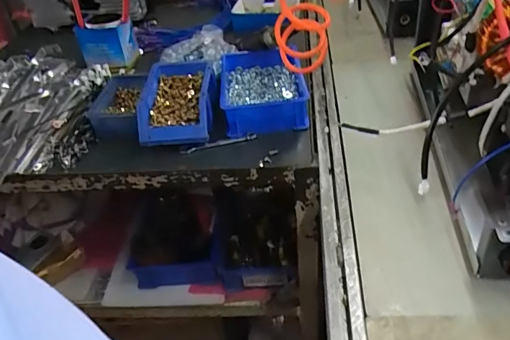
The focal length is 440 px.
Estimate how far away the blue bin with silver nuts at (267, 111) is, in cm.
80.7
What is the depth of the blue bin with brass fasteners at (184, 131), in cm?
76.9
